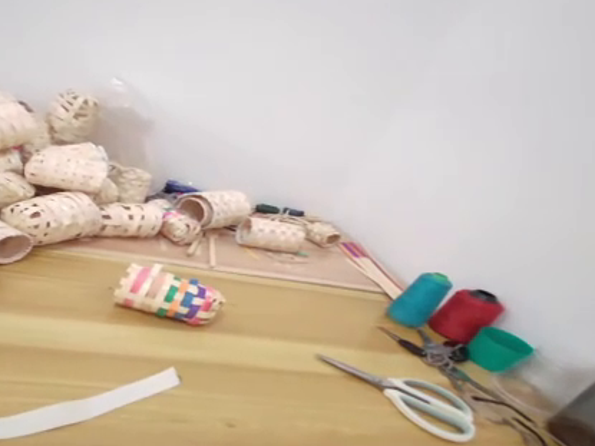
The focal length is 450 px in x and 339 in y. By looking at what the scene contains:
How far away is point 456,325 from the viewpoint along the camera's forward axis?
2.376ft

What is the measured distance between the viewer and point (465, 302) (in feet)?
2.371

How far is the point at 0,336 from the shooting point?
37.5 centimetres

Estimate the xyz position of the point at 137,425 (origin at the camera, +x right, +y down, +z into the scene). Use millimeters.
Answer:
(-126, 213, 339)

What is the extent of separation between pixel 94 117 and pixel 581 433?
33.88 inches

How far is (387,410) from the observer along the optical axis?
497mm

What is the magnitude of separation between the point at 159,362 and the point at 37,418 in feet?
0.460

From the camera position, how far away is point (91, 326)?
1.441ft

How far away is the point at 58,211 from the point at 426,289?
52.5cm

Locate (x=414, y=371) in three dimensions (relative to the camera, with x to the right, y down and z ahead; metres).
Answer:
(0.128, 0.232, 0.590)

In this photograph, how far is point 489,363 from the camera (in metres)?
0.675

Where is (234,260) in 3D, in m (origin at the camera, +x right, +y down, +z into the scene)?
(-0.104, 0.080, 0.727)

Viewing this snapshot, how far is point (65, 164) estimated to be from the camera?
56.3 centimetres

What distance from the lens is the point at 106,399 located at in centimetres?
34.9

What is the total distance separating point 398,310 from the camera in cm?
73.3
